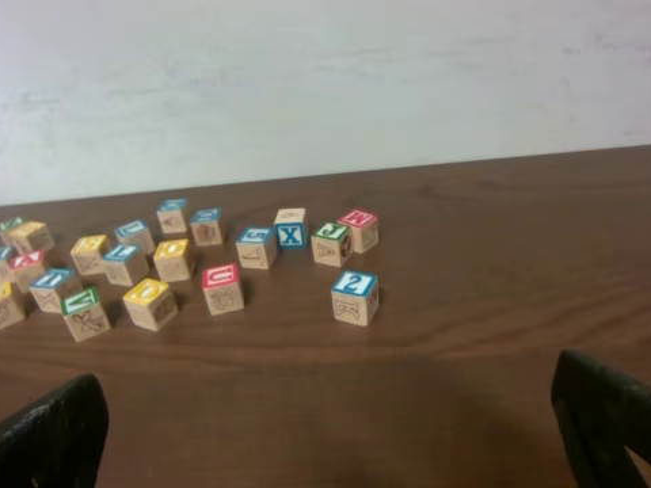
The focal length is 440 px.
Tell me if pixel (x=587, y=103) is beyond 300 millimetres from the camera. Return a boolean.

True

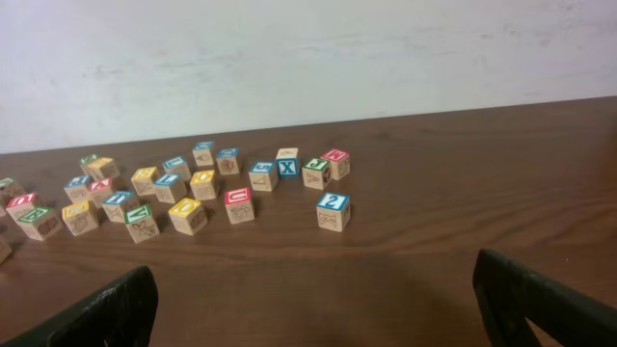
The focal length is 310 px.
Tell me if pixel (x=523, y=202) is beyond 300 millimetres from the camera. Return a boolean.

True

